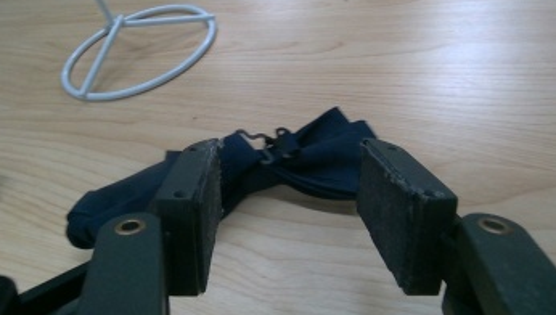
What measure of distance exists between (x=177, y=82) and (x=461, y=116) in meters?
0.183

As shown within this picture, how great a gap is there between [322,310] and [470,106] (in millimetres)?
128

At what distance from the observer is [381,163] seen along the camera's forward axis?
9.1 centimetres

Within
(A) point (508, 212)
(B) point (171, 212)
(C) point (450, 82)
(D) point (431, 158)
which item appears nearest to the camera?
(B) point (171, 212)

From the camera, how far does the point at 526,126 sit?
169 millimetres

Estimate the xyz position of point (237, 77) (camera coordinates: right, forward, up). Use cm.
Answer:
(-2.8, 23.8, 5.5)

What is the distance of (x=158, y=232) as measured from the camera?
0.067 meters

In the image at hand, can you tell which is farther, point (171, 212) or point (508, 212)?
point (508, 212)

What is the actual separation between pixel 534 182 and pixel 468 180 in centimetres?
2.5

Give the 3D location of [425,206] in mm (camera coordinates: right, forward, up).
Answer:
(31, 74, -10)

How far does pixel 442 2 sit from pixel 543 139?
0.449 feet

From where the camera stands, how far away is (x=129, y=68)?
0.275 metres

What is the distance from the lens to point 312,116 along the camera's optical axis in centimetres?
19.9

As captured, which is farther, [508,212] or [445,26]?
[445,26]

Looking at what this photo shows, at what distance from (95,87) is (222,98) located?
0.382 ft

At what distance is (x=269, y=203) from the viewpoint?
16.6 cm

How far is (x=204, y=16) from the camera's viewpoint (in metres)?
0.292

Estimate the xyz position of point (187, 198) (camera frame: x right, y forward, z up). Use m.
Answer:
(-0.019, 0.072, -0.009)

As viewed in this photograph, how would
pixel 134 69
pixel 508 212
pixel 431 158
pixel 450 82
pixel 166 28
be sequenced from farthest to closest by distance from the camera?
pixel 166 28 → pixel 134 69 → pixel 450 82 → pixel 431 158 → pixel 508 212

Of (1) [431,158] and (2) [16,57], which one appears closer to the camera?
(1) [431,158]

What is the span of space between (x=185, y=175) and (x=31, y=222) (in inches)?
6.20

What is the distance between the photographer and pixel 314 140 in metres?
0.172

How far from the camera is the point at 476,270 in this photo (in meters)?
0.064
